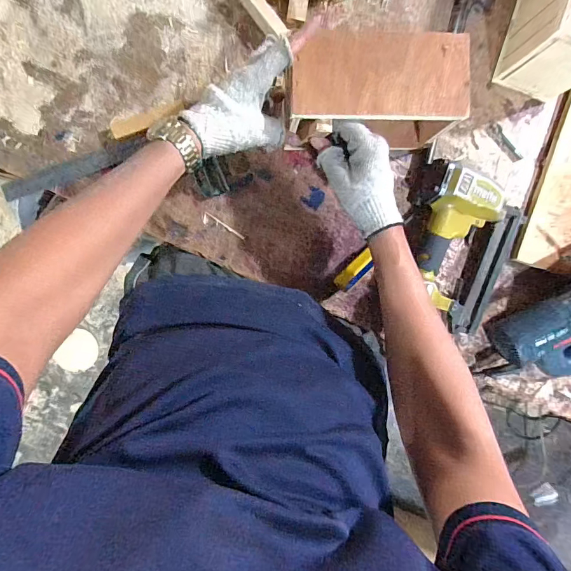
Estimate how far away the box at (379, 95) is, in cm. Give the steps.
Edges: (291, 87), (469, 92)
Physical size ≈ 21.7 cm
Apparent size = √((469 − 291)² + (92 − 87)²) = 178 px
Focal length ≈ 370 px
Depth = focal length × physical size ÷ apparent size = 370 × 21.7 ÷ 178 = 45.1 cm
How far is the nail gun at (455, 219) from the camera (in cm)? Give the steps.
Edges: (459, 163), (459, 333)
Physical size ≈ 22.8 cm
Apparent size = 333 − 163 = 170 px
Depth = focal length × physical size ÷ apparent size = 370 × 22.8 ÷ 170 = 49.6 cm
